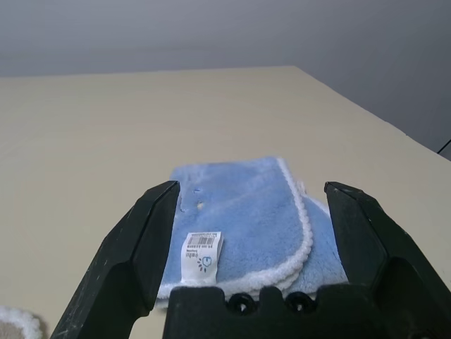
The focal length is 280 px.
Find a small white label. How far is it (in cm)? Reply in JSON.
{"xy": [201, 248], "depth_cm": 18.5}
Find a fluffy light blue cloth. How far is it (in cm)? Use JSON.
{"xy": [279, 244], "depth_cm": 19.2}
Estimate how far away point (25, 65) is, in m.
1.036
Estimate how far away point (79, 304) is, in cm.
6.5
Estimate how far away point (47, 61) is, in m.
1.031
